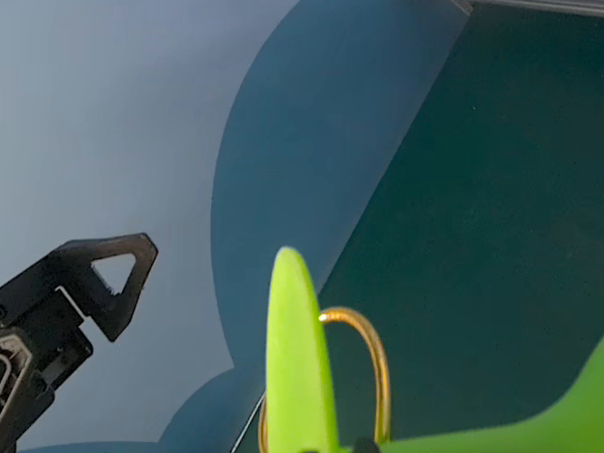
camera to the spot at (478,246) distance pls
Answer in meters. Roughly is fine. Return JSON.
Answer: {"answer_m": 0.60}
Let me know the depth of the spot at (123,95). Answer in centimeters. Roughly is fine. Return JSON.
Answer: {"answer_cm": 68}
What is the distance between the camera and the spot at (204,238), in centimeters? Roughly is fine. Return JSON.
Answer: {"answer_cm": 78}
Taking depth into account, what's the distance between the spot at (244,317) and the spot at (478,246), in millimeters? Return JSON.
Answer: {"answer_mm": 354}
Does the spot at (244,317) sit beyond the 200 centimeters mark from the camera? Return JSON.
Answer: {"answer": false}
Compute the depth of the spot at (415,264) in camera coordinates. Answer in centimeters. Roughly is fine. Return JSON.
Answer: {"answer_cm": 67}
